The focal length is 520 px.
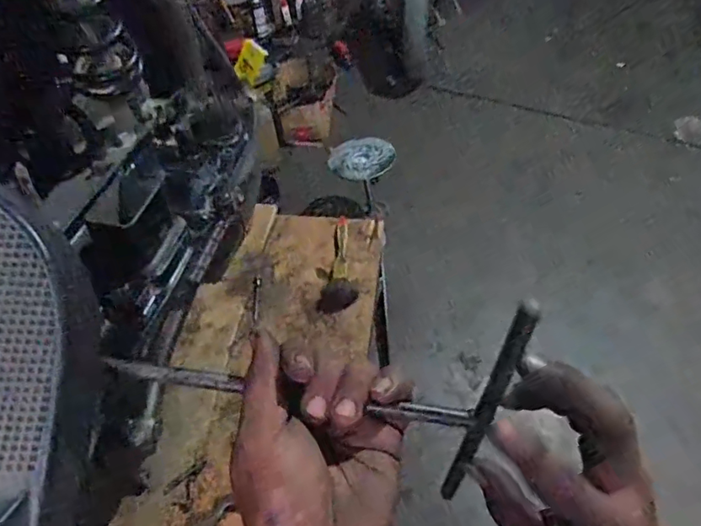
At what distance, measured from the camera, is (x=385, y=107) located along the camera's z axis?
235.9 centimetres

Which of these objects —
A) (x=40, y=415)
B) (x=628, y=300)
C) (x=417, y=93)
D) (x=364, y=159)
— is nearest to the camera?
(x=40, y=415)

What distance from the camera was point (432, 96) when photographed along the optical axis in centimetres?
229.8

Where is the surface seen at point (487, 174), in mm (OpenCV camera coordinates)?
(606, -390, 2317)

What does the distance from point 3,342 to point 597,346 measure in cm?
162.8

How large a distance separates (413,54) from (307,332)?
5.212 feet

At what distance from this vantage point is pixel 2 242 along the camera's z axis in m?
0.223

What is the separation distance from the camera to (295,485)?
0.786 feet

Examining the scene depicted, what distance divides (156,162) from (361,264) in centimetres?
37.9

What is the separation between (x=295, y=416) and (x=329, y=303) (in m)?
0.473

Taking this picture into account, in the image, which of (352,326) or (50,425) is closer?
(50,425)

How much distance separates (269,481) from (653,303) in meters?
1.469

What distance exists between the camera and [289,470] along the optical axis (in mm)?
242

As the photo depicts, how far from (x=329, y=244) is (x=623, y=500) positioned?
59.9cm

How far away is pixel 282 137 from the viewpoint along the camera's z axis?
1.990m

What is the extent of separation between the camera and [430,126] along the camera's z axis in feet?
7.741

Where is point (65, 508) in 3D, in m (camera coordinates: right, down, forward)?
(-0.293, 0.252, 0.537)

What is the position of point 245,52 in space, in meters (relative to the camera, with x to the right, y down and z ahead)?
(-0.419, -0.841, 2.094)

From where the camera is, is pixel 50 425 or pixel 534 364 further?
pixel 534 364

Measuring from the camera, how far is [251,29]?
236.9cm

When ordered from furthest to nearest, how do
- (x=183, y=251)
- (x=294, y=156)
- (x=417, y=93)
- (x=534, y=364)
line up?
(x=417, y=93) > (x=294, y=156) > (x=183, y=251) > (x=534, y=364)

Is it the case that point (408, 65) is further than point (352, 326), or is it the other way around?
point (408, 65)

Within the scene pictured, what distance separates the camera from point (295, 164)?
203.8 cm
